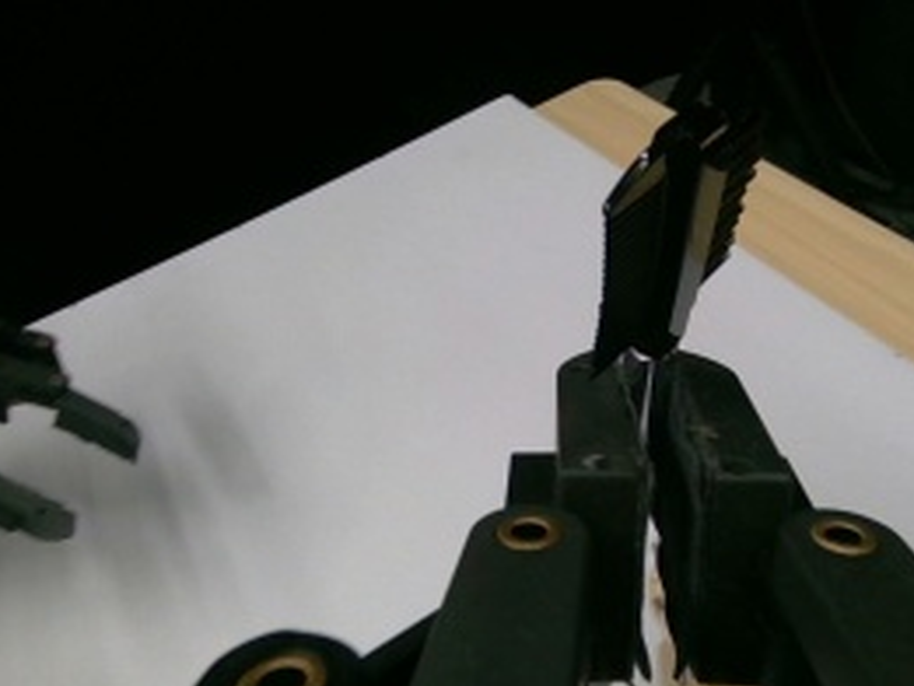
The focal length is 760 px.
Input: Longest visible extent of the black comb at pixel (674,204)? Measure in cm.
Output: Approximately 3.0 cm.
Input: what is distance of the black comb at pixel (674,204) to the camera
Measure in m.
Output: Roughly 0.084 m.
